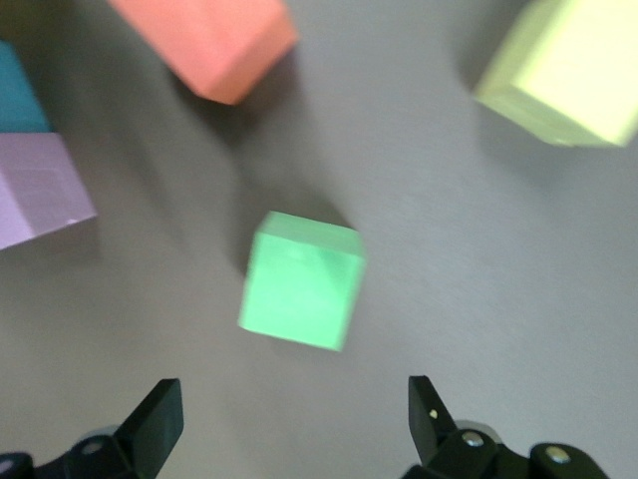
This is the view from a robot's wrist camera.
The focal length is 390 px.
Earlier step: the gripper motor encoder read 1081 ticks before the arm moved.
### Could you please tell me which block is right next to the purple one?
The blue block

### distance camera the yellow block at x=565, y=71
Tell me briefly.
It's 0.182 meters away.

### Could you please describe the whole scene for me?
A green block sits near the middle of a plain greyish surface, with coral-orange, pale yellow, purple and blue blocks towards the edges. The blocks cast soft shadows, and the image is slightly blurry. Two black gripper fingers with visible screws reach in from the bottom.

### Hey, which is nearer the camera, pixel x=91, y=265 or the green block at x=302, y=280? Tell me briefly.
The closer one is the green block at x=302, y=280.

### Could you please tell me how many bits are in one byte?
Eight bits

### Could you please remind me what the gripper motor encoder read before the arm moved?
1081 ticks

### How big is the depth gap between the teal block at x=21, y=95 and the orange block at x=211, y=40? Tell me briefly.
0.054 meters farther.

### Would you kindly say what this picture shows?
It shows several colourful blocks on a plain greyish surface, with two black gripper fingers at the bottom edge.

